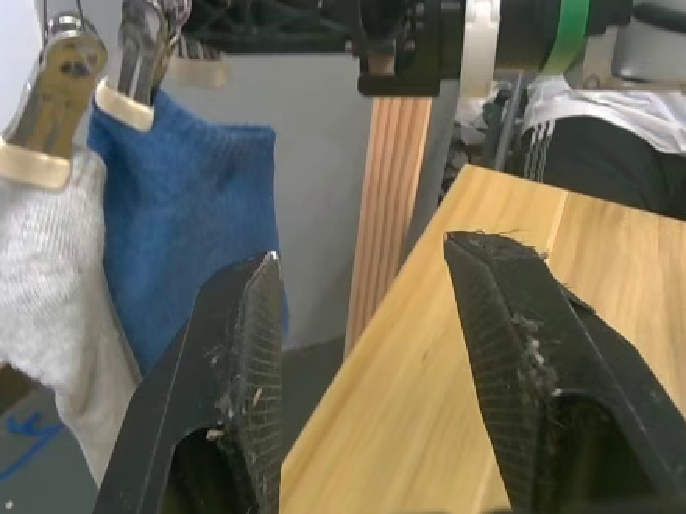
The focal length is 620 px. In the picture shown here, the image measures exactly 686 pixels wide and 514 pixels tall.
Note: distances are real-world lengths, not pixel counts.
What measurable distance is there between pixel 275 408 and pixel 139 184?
5.02 inches

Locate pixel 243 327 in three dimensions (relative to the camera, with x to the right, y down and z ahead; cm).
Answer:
(-1.2, 0.9, 7.8)

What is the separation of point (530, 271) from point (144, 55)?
13.3 centimetres

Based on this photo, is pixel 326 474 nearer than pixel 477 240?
No

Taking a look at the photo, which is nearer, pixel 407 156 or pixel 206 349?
pixel 206 349

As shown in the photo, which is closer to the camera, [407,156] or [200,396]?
[200,396]

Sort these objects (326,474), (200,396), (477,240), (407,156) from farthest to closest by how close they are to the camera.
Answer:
(407,156)
(326,474)
(477,240)
(200,396)

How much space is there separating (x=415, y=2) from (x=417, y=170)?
0.995ft

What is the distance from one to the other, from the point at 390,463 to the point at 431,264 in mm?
196

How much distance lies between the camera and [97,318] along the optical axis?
171 millimetres

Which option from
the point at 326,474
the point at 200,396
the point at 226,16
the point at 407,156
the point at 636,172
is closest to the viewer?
the point at 200,396

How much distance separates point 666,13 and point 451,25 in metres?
0.063

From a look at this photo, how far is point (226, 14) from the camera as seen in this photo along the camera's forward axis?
0.190 m

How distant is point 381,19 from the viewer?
191 millimetres

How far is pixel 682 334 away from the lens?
1.441ft

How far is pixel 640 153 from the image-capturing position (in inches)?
34.23

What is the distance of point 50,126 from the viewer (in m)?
0.151

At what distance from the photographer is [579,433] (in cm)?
6.8

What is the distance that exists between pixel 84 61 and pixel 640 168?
87.3 centimetres

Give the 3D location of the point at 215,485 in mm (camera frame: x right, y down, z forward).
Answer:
(-14, 25, 67)

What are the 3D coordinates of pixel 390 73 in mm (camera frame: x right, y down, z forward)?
(17, -63, 208)

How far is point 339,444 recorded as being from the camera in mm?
350

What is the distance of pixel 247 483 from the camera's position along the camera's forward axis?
0.067 metres
